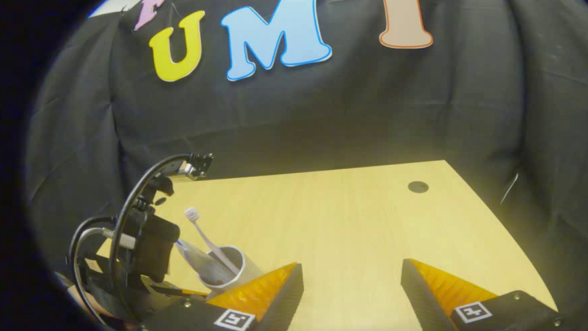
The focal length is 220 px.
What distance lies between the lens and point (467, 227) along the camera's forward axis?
302 mm

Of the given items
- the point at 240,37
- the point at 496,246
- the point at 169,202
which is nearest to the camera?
the point at 496,246

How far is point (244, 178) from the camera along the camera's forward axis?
27.66 inches

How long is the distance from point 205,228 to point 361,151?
0.496 meters

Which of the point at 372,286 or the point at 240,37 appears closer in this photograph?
the point at 372,286

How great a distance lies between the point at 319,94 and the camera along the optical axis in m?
0.563

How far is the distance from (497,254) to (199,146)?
3.050ft

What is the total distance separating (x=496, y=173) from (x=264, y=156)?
29.75 inches

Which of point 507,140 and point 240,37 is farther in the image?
point 240,37

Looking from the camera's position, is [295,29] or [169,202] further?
[169,202]

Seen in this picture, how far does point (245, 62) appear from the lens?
57.6cm

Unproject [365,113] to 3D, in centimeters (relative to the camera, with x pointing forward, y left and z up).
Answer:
(55.2, -19.2, 16.5)

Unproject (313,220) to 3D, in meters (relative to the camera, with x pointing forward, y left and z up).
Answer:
(0.448, -0.039, -0.134)

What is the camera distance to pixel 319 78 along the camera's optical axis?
53.8cm

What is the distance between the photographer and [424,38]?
1.284 feet

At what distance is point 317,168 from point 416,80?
0.423 m

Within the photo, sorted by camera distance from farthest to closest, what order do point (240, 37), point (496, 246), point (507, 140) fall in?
point (240, 37) > point (507, 140) > point (496, 246)

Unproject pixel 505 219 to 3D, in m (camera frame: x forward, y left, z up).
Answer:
(0.427, -0.680, -0.203)

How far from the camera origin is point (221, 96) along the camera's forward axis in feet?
2.135

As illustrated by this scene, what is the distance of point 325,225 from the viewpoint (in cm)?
42.7

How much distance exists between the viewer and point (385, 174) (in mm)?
561

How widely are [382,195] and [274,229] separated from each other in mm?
267

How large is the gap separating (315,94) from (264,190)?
0.335m
